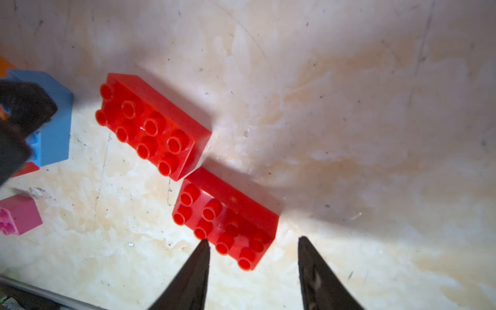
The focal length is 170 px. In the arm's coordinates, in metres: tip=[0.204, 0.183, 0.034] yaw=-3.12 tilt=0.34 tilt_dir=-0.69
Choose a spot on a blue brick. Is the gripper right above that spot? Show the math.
Blue brick: pixel (49, 141)
Where the gripper would land: (254, 241)
Gap right in the picture ≈ -0.173 m
Gap up in the picture ≈ 0.046 m
Picture right, in the arm's axes = (cos(yaw), sin(yaw)) = (cos(-3.12), sin(-3.12)) = (-1.000, -0.022)
Picture up, in the arm's axes = (-sin(yaw), cos(yaw)) = (0.022, -1.000)
Move = gap right × picture right + gap up × picture up = -0.173 × (-1.000, -0.022) + 0.046 × (0.022, -1.000) = (0.174, -0.042) m
New position = tip + move = (0.204, 0.183) + (0.174, -0.042) = (0.378, 0.141) m
Length of the move = √(0.174² + (-0.042)²) = 0.179 m
Lined up (within 0.02 m)? 0.179 ≥ 0.02, so no
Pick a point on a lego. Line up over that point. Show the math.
Lego: pixel (168, 138)
Where the gripper would land: (254, 241)
Gap right in the picture ≈ -0.053 m
Gap up in the picture ≈ 0.055 m
Picture right, in the arm's axes = (cos(yaw), sin(yaw)) = (cos(-3.12), sin(-3.12)) = (-1.000, -0.022)
Picture up, in the arm's axes = (-sin(yaw), cos(yaw)) = (0.022, -1.000)
Move = gap right × picture right + gap up × picture up = -0.053 × (-1.000, -0.022) + 0.055 × (0.022, -1.000) = (0.054, -0.054) m
New position = tip + move = (0.204, 0.183) + (0.054, -0.054) = (0.258, 0.129) m
Length of the move = √(0.054² + (-0.054)²) = 0.076 m
Lined up already (within 0.02 m)? 0.076 ≥ 0.02, so no
